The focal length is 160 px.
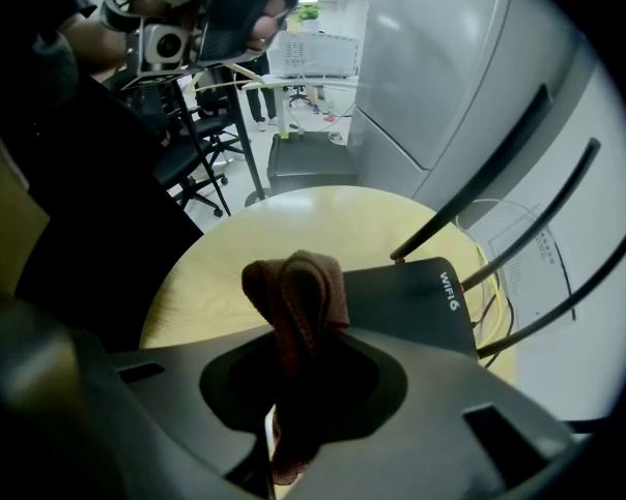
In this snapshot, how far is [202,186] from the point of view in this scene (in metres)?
1.03

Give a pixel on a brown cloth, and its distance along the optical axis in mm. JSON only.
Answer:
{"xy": [297, 293], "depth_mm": 86}

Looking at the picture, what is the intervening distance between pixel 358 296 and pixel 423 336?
0.08 meters

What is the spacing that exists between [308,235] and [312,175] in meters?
0.49

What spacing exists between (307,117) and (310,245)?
103.32 inches

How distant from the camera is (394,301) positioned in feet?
0.45

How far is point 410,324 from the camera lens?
126 mm

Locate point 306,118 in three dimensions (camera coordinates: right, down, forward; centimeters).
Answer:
(-8.2, -195.5, 188.8)

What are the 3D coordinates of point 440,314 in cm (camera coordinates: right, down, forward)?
(12.7, 6.4, 12.5)

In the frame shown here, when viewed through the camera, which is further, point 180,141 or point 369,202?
point 180,141

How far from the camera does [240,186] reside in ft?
3.99

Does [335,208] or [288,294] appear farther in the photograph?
[335,208]

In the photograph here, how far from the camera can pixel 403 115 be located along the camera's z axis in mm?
324

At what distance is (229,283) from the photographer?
0.18 m

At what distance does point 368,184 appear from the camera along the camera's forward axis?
24.36 inches

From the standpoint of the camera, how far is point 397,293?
13.5 centimetres

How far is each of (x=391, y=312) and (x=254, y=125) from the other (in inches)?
102.62

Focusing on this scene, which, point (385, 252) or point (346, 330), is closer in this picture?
point (346, 330)
